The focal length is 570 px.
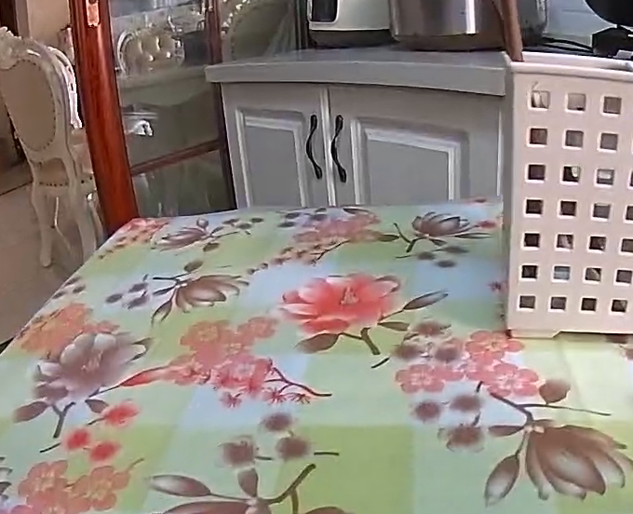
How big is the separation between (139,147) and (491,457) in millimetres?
1357

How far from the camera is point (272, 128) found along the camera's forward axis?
1.213m

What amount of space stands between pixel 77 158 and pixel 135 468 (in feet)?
7.207

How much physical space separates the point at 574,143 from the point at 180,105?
1359 millimetres

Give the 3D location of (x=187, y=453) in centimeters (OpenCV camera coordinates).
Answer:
(-6.1, 8.7, 24.8)

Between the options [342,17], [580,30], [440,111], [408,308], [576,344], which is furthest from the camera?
[342,17]

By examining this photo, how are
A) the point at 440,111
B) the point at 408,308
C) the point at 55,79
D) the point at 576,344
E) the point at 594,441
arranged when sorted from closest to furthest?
the point at 594,441, the point at 576,344, the point at 408,308, the point at 440,111, the point at 55,79

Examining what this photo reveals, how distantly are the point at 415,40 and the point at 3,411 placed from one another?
1023 millimetres

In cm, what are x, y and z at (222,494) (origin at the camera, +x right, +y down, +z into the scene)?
(-4.2, 9.6, 22.3)

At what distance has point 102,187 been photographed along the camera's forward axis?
53.16 inches

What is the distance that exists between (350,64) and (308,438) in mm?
830

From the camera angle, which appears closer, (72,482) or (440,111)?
(72,482)

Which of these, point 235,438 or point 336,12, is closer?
point 235,438

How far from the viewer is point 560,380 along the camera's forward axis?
261 millimetres

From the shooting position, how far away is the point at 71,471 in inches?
9.68

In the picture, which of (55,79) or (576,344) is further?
(55,79)

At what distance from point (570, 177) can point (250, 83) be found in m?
1.064

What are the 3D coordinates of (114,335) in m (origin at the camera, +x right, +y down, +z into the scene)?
(-0.135, 0.047, 0.361)

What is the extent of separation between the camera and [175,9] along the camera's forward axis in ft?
4.513

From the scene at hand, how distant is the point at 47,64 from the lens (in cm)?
196.7

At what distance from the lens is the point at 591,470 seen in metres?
0.204

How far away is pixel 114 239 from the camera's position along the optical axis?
0.522m

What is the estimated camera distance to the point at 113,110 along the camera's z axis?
1.291 m
